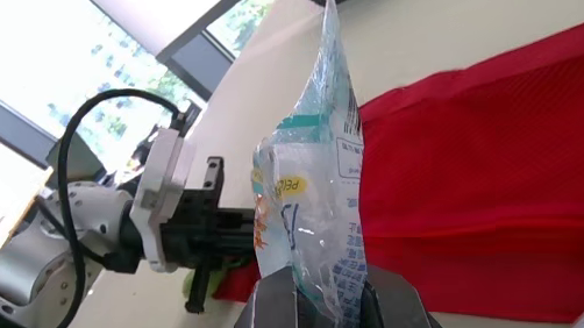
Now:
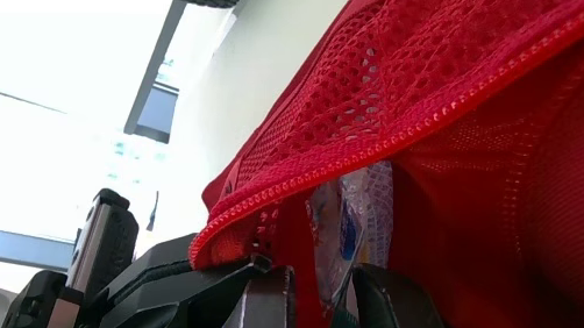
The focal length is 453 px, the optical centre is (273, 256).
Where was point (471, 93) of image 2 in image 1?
moved
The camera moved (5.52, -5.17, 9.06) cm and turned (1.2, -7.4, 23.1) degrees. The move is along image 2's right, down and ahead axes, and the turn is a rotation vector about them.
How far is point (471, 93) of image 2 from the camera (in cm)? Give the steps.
Match in image 1: it moved, so can't triangulate
Depth ≈ 7.0 cm
